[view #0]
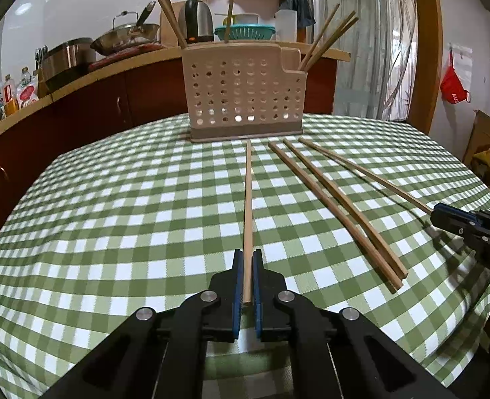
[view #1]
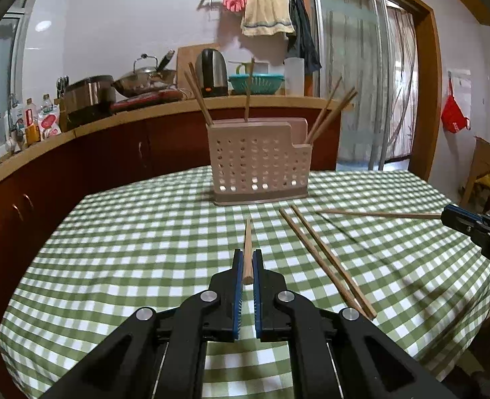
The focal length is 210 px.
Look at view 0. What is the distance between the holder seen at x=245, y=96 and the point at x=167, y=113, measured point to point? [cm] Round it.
The distance is about 47 cm.
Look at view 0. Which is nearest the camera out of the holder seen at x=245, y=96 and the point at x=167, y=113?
The holder seen at x=245, y=96, it seems.
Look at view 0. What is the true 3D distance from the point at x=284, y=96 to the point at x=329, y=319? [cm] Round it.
It comes to 30 cm.
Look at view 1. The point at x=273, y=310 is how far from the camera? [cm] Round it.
Maybe 7 cm.
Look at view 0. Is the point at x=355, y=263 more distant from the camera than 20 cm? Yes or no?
no
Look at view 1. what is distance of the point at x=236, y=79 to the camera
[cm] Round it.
About 88 cm from the camera.
